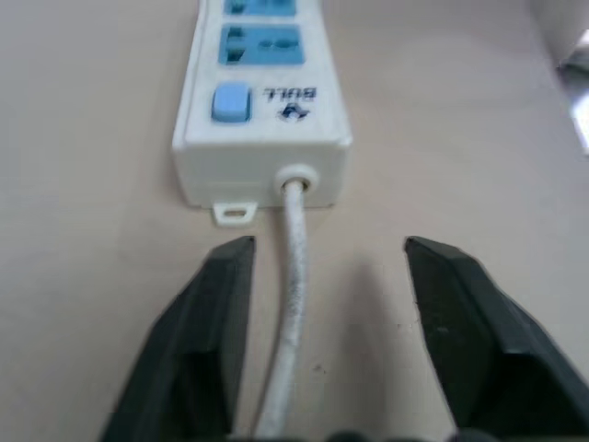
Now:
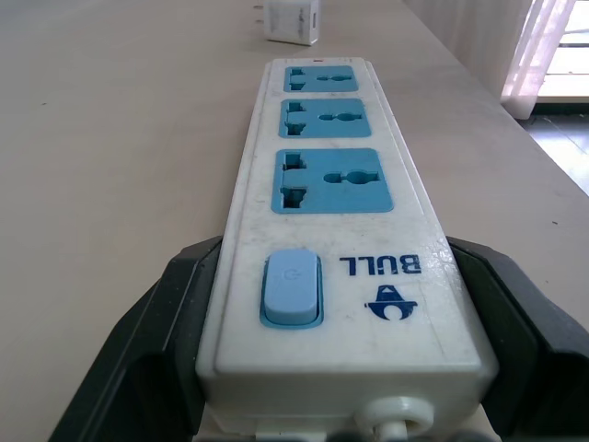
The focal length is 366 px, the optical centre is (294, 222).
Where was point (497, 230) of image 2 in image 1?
[479, 120]
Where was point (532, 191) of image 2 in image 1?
[518, 101]
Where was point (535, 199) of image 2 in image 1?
[518, 106]
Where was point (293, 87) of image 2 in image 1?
out of view
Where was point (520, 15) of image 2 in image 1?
out of view
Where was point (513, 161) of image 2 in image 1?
[515, 78]
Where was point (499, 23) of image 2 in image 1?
out of view
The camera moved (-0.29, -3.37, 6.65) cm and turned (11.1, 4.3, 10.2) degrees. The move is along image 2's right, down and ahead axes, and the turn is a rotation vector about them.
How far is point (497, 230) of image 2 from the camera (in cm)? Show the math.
Match in image 1: (479, 120)
Lens distortion: small
Corrected for the turn = (479, 120) rotated by (-11.1, -4.3, -10.2) degrees = (426, 169)
Disparity in x = 426 - 497 = -71 px
Pixels from centre = 426 - 294 = 132 px
Depth = (focal length * move right - pixels from centre * move ahead) / disparity = (366 * (-0.29) - 132 * 6.65) / (-71) = (-106.14 - 877.8) / (-71) = -983.94 / (-71) = 13.9 cm
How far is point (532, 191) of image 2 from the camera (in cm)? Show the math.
Match in image 1: (518, 101)
Lens distortion: small
Corrected for the turn = (518, 101) rotated by (-11.1, -4.3, -10.2) degrees = (455, 147)
Disparity in x = 455 - 532 = -77 px
Pixels from centre = 455 - 294 = 161 px
Depth = (focal length * move right - pixels from centre * move ahead) / disparity = (366 * (-0.29) - 161 * 6.65) / (-77) = (-106.14 - 1070.65) / (-77) = -1176.79 / (-77) = 15.3 cm
